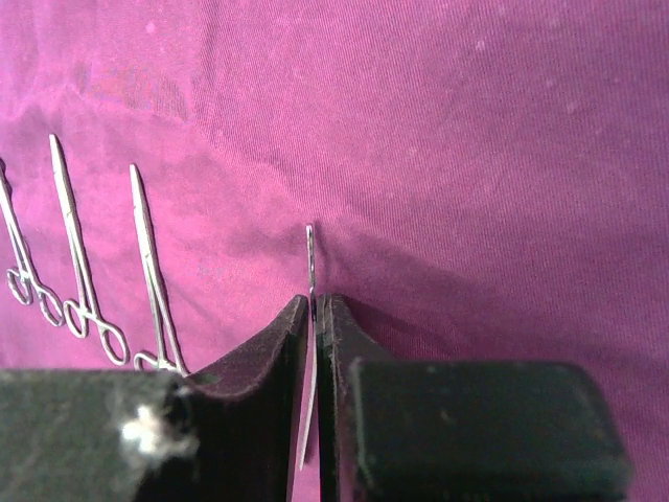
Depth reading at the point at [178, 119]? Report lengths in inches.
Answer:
6.3in.
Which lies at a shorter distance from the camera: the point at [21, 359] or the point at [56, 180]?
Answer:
The point at [56, 180].
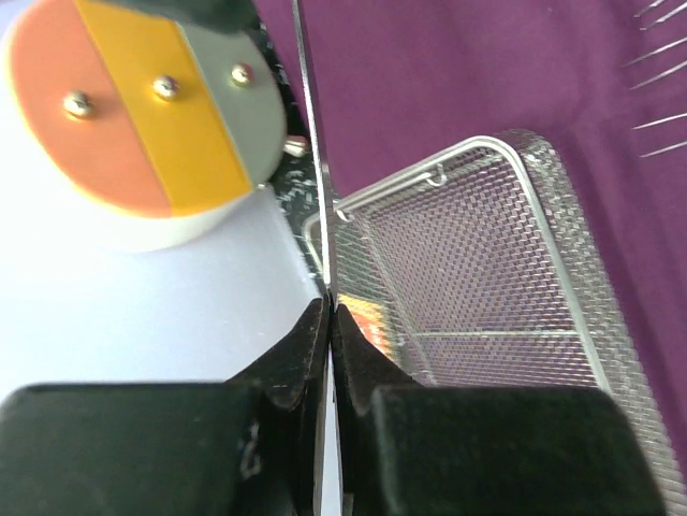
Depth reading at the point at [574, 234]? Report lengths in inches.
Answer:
11.6in.
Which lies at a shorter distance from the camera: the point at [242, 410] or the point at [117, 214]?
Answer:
The point at [242, 410].
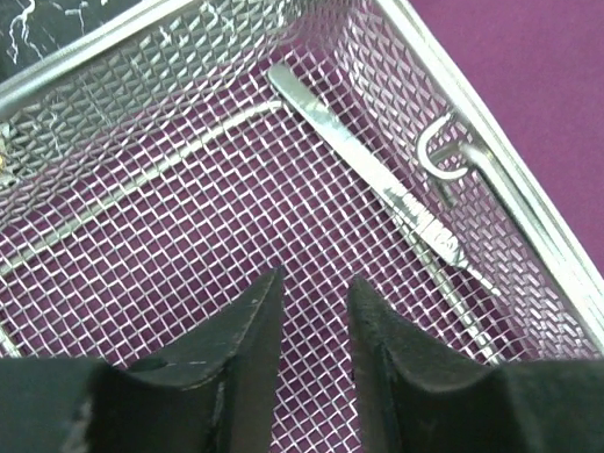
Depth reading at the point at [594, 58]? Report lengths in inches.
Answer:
7.5in.
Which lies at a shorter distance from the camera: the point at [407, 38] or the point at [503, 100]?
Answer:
The point at [407, 38].
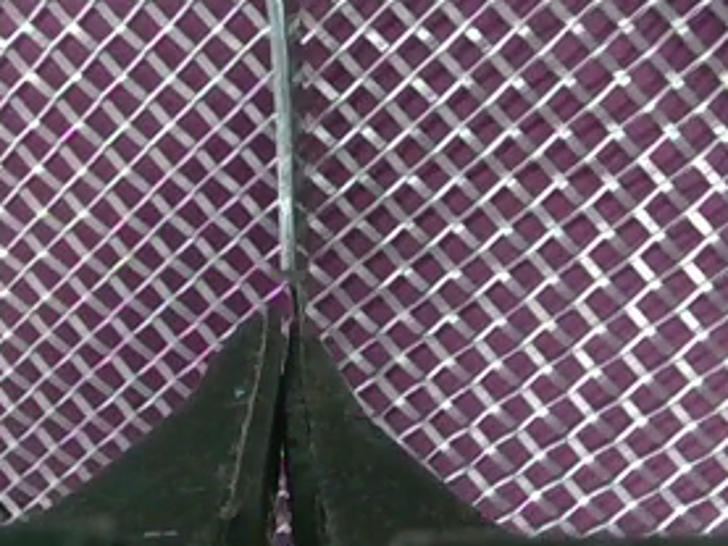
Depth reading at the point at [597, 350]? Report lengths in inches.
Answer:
6.2in.
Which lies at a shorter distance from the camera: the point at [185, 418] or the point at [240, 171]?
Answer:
The point at [185, 418].
